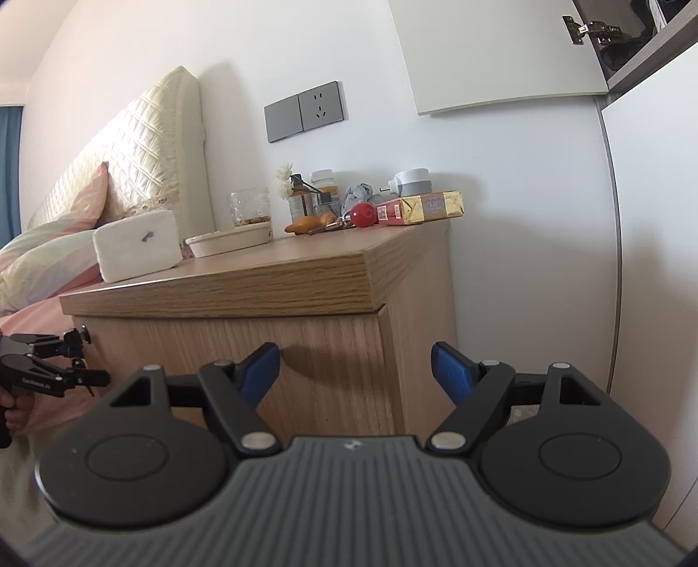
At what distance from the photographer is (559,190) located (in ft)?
1.493

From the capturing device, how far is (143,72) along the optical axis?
0.731 meters

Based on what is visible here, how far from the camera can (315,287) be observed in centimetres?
13.5

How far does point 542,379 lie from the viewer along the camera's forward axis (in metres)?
0.080

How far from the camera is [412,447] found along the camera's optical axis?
0.180 feet

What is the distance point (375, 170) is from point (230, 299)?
466mm

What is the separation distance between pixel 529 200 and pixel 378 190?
269 millimetres

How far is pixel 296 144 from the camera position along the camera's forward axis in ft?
1.998

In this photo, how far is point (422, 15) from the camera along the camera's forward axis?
1.449 feet

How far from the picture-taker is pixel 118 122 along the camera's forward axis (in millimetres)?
649

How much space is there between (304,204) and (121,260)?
371mm

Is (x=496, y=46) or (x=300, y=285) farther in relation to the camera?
(x=496, y=46)

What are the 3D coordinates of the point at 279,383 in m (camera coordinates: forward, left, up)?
(0.165, 0.040, -0.061)

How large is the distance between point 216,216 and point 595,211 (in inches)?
31.04

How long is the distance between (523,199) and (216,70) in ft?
2.443

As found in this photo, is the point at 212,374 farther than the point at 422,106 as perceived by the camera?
No

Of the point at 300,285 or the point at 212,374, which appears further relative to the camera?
the point at 300,285

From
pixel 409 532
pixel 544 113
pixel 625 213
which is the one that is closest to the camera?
pixel 409 532

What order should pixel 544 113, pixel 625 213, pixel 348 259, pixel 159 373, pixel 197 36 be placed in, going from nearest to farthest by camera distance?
pixel 159 373, pixel 348 259, pixel 625 213, pixel 544 113, pixel 197 36

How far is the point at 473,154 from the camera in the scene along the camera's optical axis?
498 mm

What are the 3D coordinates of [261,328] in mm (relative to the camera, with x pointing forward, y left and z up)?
(159, 47, -30)

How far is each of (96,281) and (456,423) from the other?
654mm

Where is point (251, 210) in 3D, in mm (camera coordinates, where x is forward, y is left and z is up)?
(544, 181, 104)
